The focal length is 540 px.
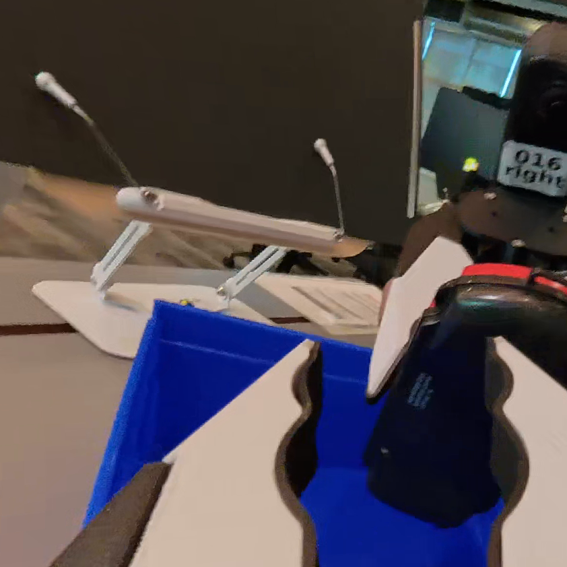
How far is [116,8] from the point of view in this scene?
47.9cm

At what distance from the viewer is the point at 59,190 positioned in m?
0.451

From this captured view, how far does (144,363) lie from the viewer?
0.298 meters

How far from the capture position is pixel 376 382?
20.9 centimetres

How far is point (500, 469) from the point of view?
0.311 feet

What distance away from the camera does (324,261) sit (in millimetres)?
4152

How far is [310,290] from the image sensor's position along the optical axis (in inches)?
35.09

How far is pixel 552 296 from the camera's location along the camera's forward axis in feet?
0.505
